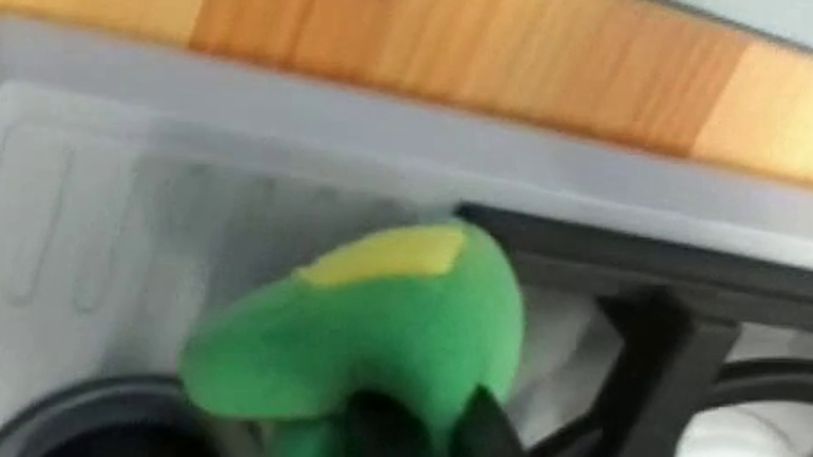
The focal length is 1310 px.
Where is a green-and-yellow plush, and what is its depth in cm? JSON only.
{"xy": [396, 320], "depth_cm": 15.3}
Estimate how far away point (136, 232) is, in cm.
17.3
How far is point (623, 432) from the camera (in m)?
0.196
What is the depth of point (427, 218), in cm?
18.5
